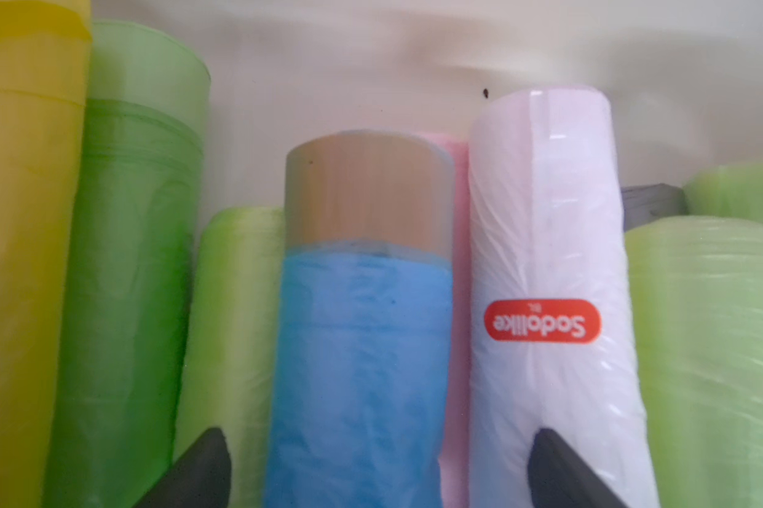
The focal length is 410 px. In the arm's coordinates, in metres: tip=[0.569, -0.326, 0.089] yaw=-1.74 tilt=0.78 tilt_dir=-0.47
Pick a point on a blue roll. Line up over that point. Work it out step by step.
Blue roll: at (356, 347)
Where the gripper would land: (379, 450)
Error right in the picture ≈ -0.008 m
Error up in the picture ≈ 0.021 m
Picture right, in the arm's axes = (cos(yaw), sin(yaw)) = (cos(-1.74), sin(-1.74)) = (-0.168, -0.986)
Picture up, in the arm's axes = (-sin(yaw), cos(yaw)) = (0.986, -0.168)
Move = error right × picture right + error up × picture up = -0.008 × (-0.168, -0.986) + 0.021 × (0.986, -0.168) = (0.022, 0.004) m
Target = tip + move = (0.569, -0.326) + (0.022, 0.004) = (0.591, -0.322) m
Distance to move = √(0.022² + 0.004²) = 0.022 m
Lined up to begin with (within 0.02 m)? 0.022 ≥ 0.02, so no
